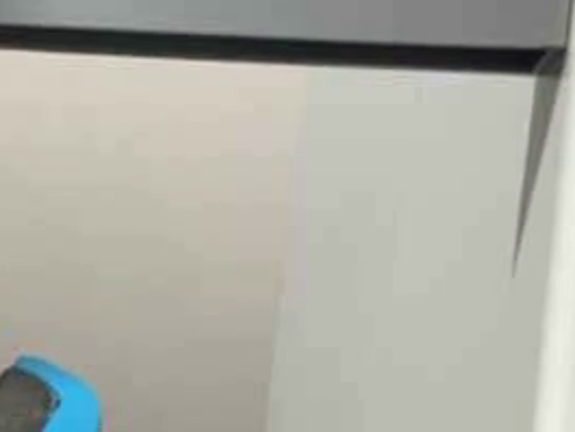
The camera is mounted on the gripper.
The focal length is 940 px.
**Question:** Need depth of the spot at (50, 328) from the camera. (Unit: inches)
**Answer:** approximately 36.6 in

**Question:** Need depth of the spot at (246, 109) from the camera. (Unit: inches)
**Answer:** approximately 35.1 in

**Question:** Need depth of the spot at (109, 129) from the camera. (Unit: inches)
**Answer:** approximately 35.3 in

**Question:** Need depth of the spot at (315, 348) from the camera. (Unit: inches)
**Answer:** approximately 17.2 in

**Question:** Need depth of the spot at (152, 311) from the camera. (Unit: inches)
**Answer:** approximately 36.2 in

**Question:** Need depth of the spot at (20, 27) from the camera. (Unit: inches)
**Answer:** approximately 6.9 in

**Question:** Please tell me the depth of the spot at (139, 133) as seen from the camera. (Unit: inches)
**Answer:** approximately 35.3 in

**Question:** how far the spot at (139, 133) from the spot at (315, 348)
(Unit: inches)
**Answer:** approximately 19.9 in

